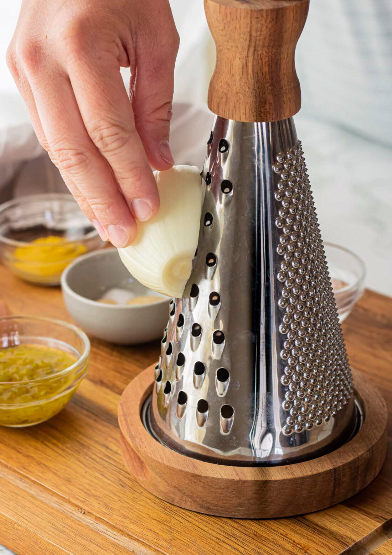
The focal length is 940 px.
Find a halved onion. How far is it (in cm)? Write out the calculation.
Position in the image: (168, 234)
Edge pixels: (154, 289), (187, 166)
Size in the image = √((187 - 154)² + (289 - 166)²) = 127 px
Real size ≈ 6.2 cm
Distance = focal length × real size / size in the image = 940 × 6.2 / 127 = 45.9 cm
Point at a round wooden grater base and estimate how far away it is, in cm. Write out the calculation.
Position in the image: (251, 480)
Edge pixels: (125, 462), (380, 466)
Size in the image = √((380 - 125)² + (466 - 462)²) = 255 px
Real size ≈ 13.0 cm
Distance = focal length × real size / size in the image = 940 × 13.0 / 255 = 47.9 cm
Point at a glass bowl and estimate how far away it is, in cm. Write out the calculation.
Position in the image: (345, 277)
Edge pixels: (338, 245), (348, 314)
Size in the image = √((348 - 338)² + (314 - 245)²) = 70 px
Real size ≈ 5.3 cm
Distance = focal length × real size / size in the image = 940 × 5.3 / 70 = 71.2 cm
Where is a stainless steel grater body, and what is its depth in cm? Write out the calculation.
Position in the image: (253, 316)
Edge pixels: (251, 463), (259, 125)
Size in the image = √((259 - 251)² + (463 - 125)²) = 338 px
Real size ≈ 16.7 cm
Distance = focal length × real size / size in the image = 940 × 16.7 / 338 = 46.4 cm
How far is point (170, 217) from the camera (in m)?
0.455
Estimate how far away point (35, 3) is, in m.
0.461
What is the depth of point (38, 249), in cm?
76.0
